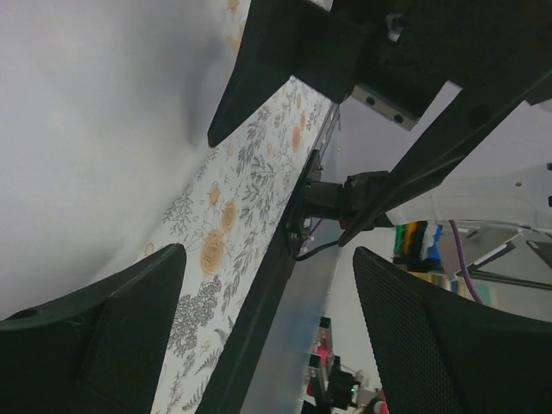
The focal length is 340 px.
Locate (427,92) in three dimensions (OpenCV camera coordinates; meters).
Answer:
(0.090, -0.066, 0.190)

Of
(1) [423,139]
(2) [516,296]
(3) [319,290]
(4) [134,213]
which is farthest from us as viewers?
(2) [516,296]

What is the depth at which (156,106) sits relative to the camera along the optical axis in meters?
0.222

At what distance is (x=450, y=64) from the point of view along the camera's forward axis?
0.502ft

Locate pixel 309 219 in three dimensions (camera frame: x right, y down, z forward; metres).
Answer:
(0.073, 0.017, 0.618)

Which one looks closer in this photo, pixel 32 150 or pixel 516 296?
pixel 32 150

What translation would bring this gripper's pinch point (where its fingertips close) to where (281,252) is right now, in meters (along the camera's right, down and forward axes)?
(0.020, 0.046, 0.362)

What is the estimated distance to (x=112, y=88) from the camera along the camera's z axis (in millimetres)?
187

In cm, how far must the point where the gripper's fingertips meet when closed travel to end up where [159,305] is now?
5.2

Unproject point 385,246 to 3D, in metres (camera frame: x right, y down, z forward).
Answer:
(1.180, 0.365, 3.414)

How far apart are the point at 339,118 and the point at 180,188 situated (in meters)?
0.610

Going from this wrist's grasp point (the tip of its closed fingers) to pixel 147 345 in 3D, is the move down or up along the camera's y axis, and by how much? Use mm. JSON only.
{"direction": "down", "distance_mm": 25}

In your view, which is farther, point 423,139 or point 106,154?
point 106,154

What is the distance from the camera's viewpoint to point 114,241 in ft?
0.662

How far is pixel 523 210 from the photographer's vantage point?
0.393m

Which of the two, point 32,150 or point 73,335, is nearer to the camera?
point 73,335

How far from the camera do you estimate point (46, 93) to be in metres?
0.153

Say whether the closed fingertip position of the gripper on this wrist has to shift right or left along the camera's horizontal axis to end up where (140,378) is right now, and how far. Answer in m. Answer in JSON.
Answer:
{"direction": "left", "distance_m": 0.037}

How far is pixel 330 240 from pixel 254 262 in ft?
1.606

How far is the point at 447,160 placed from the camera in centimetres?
17.0

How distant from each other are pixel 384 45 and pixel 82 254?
199 mm

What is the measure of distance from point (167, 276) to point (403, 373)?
0.084 metres

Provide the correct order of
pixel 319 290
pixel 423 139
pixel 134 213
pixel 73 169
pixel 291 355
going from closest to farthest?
pixel 423 139 → pixel 73 169 → pixel 134 213 → pixel 291 355 → pixel 319 290

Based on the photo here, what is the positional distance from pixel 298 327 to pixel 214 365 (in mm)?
368

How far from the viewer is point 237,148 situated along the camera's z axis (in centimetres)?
33.7

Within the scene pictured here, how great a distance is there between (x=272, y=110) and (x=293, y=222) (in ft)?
0.609

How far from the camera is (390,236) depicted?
342.6 cm
